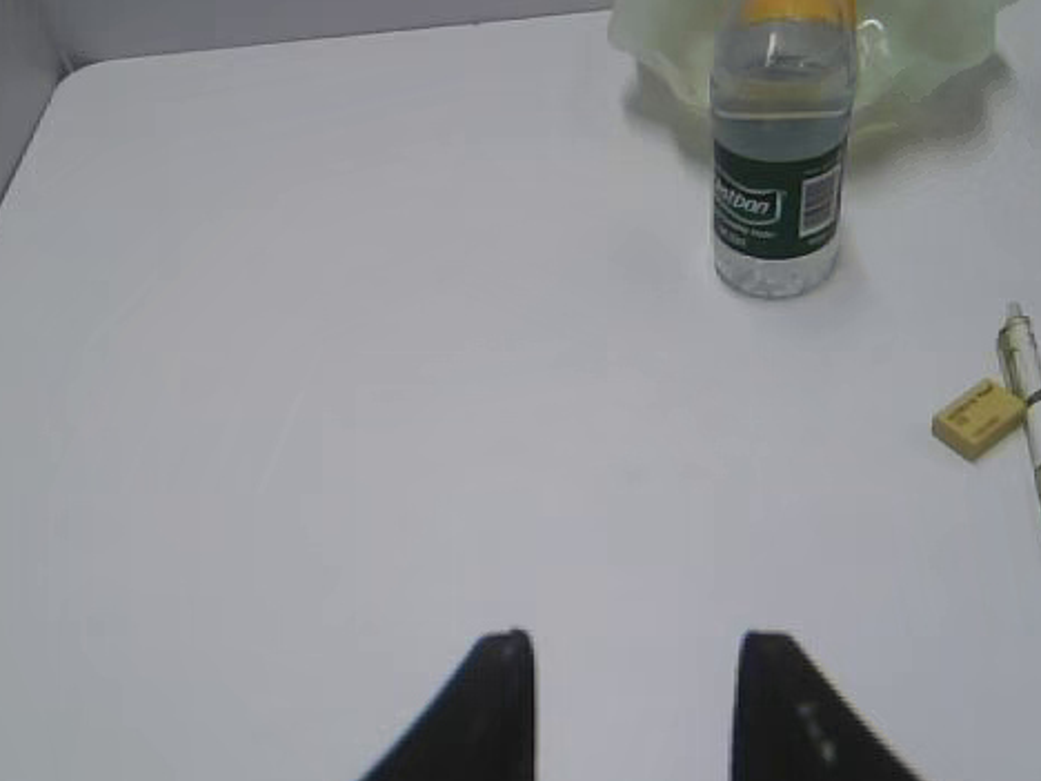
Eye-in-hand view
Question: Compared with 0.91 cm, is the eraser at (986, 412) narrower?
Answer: Nope

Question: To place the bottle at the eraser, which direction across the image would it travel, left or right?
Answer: Right

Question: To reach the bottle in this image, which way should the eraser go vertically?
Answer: Up

